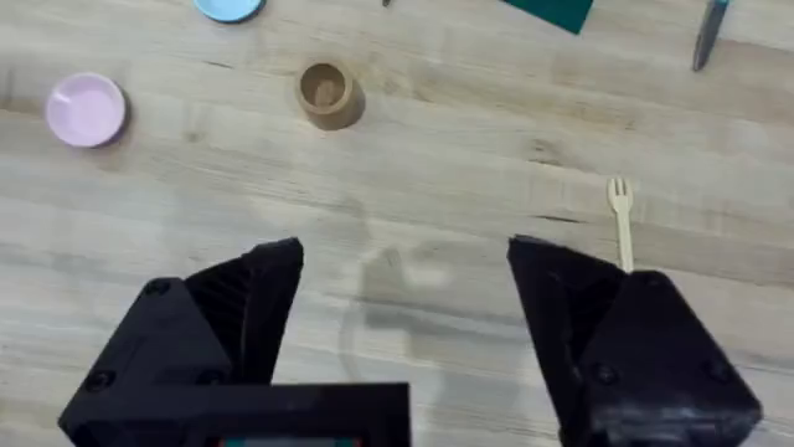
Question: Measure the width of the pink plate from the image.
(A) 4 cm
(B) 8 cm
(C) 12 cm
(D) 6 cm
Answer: (B)

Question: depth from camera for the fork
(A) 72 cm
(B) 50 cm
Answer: (B)

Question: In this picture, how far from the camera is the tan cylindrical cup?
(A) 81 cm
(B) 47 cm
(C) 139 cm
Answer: (B)

